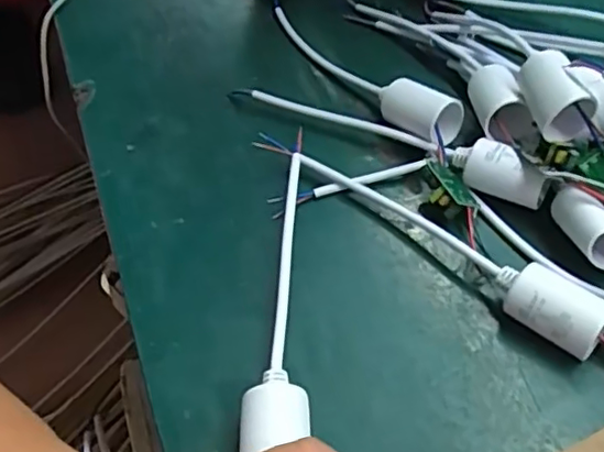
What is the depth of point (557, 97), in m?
0.317
